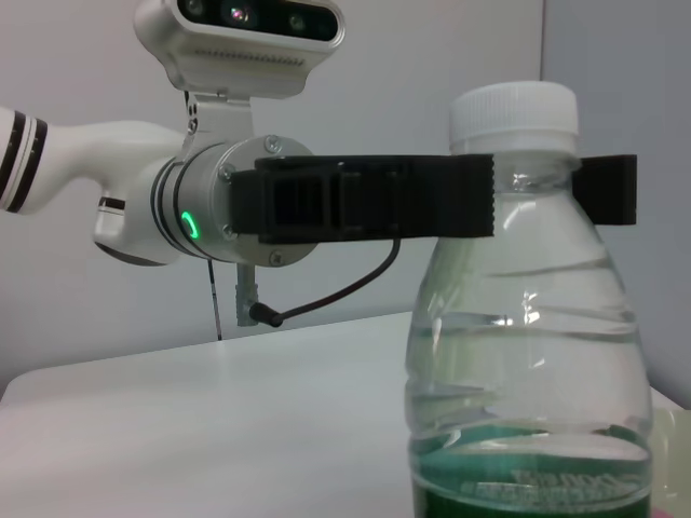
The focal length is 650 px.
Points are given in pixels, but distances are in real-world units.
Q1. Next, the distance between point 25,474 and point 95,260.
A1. Just about 24 cm.

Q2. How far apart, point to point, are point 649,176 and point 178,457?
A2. I get 48 cm.

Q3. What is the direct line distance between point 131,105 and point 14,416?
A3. The distance is about 32 cm.

